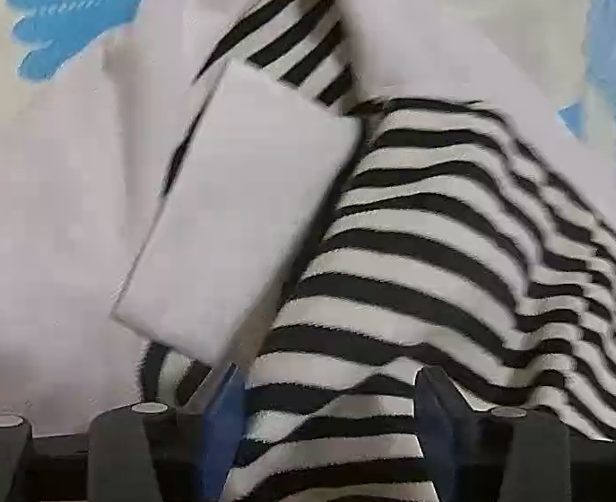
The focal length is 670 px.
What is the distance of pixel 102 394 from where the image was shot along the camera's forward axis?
17.7cm

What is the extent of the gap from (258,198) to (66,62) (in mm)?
74

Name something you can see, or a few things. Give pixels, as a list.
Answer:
- striped garment (443, 250)

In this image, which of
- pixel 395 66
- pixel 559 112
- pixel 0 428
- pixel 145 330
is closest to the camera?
pixel 0 428

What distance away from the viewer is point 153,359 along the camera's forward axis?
0.598 ft

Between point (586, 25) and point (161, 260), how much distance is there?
29.5cm

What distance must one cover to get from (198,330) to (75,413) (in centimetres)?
4.3

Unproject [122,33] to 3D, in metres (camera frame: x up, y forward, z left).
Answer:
(0.068, 0.196, 0.059)

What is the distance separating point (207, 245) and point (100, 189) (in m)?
0.04

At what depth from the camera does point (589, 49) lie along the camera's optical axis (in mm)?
346

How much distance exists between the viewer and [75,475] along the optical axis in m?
0.09

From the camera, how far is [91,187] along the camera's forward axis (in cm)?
18.5

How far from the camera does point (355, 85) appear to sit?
22.1 cm

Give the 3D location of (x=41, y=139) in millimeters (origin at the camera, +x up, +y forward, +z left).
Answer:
(32, 182, 79)

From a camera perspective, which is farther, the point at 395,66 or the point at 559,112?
the point at 559,112

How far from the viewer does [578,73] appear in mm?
335

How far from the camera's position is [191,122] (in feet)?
0.66

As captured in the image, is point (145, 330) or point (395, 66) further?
point (395, 66)
